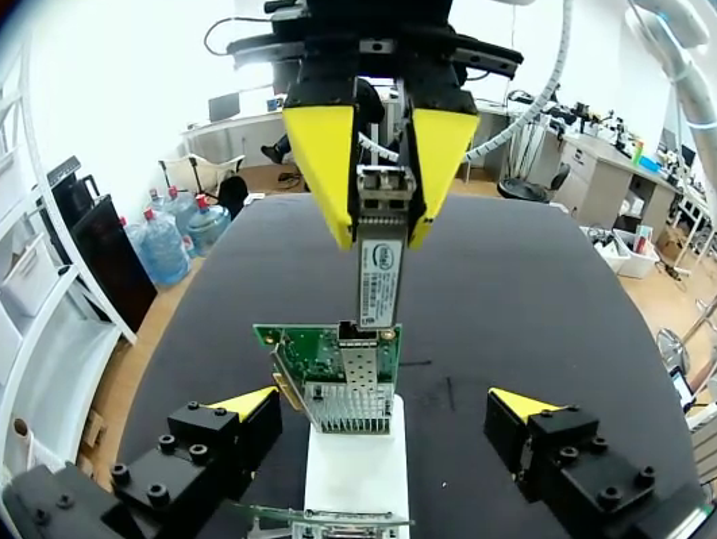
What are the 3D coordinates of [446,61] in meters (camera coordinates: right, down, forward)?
(0.042, -0.108, 0.112)

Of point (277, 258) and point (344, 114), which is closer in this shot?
point (344, 114)

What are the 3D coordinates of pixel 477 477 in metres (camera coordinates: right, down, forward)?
(0.094, 0.169, 0.170)

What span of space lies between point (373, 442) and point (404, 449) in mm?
26

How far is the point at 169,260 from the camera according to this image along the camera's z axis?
1.459 metres

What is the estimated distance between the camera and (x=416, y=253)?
39.7 cm

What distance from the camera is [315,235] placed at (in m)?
0.443

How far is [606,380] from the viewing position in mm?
211

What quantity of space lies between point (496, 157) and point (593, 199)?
128.6 centimetres

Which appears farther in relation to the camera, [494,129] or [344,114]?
[494,129]

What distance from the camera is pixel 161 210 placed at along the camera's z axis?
1493mm

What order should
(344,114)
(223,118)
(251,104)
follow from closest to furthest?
(344,114) < (223,118) < (251,104)

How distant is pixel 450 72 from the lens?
0.364ft

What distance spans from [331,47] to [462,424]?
28.4 cm

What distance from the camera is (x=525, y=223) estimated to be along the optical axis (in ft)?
1.490

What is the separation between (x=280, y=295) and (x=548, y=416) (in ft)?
1.064

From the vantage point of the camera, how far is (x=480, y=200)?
51.6cm
